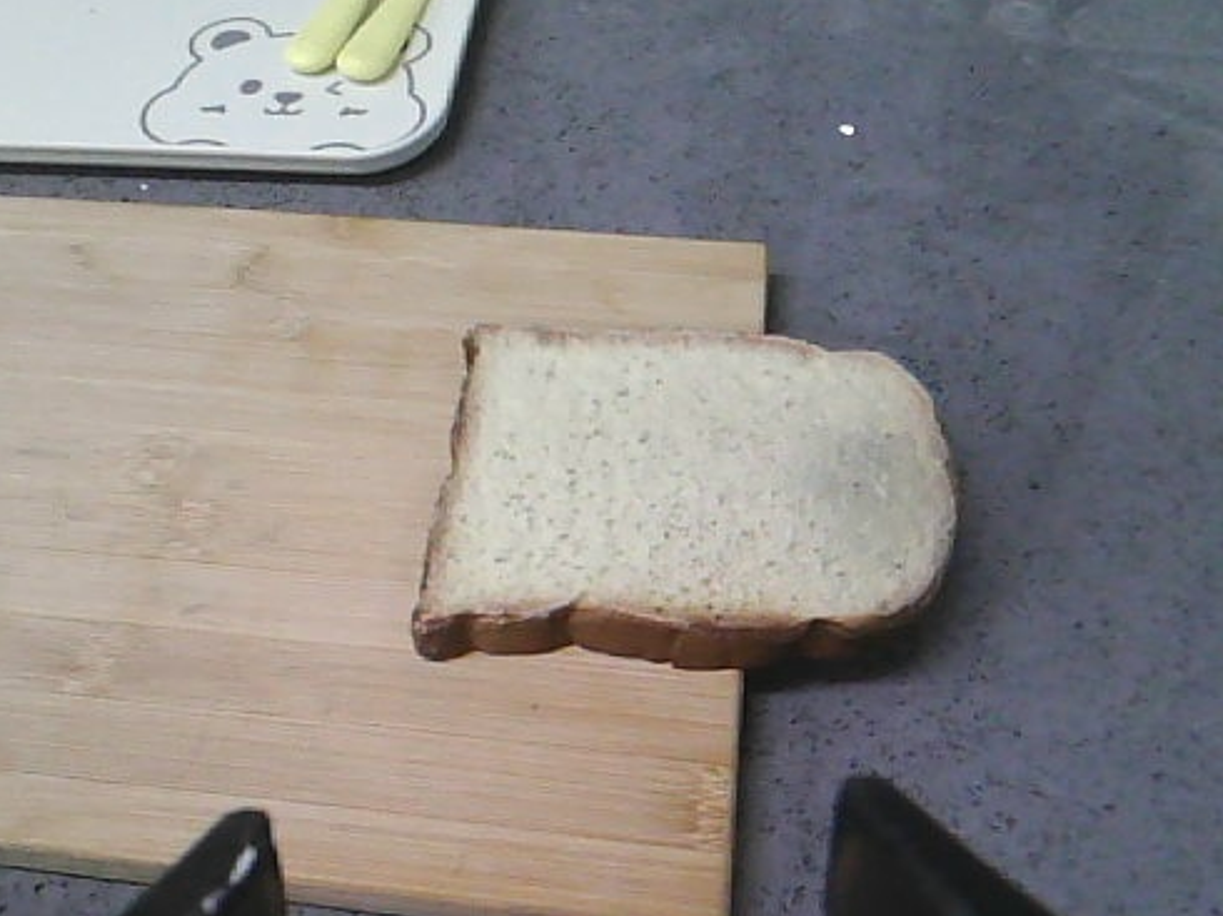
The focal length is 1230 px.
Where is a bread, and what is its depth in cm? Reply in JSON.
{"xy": [680, 497], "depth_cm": 33.1}
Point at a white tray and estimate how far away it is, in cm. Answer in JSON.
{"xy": [153, 73], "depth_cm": 51.6}
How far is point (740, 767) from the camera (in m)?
0.319
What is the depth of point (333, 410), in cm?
37.9
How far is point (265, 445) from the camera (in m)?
0.372
